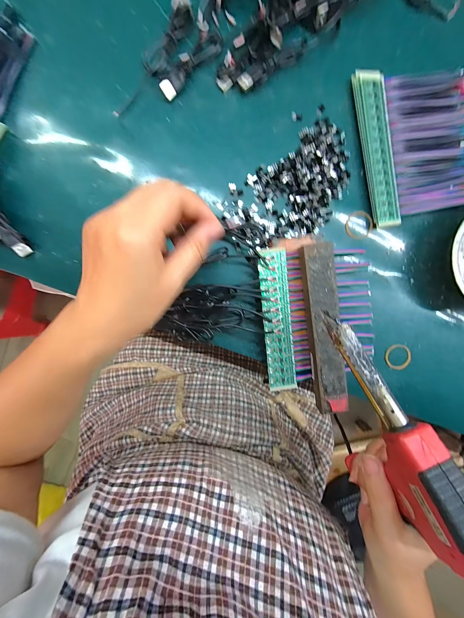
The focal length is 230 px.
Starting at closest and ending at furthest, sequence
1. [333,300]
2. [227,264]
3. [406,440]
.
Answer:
[406,440], [333,300], [227,264]

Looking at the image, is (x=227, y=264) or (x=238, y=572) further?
(x=227, y=264)

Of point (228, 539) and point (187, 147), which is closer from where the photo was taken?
point (228, 539)

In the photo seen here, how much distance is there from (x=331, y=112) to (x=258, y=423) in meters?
0.40

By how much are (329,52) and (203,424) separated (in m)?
0.46

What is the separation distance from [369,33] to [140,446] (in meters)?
0.56

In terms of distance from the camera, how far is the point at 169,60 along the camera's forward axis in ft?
0.84

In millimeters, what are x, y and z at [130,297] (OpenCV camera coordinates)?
(-68, -7, 153)

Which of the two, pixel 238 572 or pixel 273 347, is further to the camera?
pixel 273 347

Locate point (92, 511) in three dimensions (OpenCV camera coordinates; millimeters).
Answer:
(-96, 140, 158)

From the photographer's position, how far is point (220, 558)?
0.535 ft

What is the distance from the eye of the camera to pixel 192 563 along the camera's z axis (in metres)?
0.15

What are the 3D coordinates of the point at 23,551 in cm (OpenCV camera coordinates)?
(-13.9, 16.2, 15.3)

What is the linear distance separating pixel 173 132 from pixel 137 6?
0.14 metres

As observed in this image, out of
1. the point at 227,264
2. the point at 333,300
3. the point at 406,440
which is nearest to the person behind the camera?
the point at 406,440

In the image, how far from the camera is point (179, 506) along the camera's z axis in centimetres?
17.3

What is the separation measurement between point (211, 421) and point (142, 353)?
16.4cm

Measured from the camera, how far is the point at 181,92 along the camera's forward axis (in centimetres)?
25.5

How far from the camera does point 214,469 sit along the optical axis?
207 mm

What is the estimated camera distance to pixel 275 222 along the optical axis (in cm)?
27.4

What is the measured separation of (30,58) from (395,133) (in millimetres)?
417

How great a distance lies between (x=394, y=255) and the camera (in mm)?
286

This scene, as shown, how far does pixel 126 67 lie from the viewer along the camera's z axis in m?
0.25
